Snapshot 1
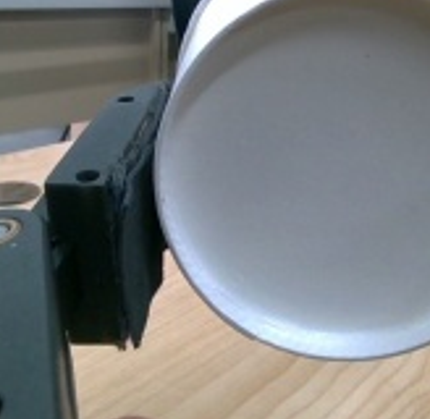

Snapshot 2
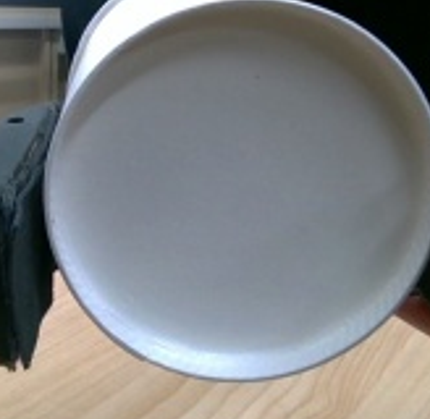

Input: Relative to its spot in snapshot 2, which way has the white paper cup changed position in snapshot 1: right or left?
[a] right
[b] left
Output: a
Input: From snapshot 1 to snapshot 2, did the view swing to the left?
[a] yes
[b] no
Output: b
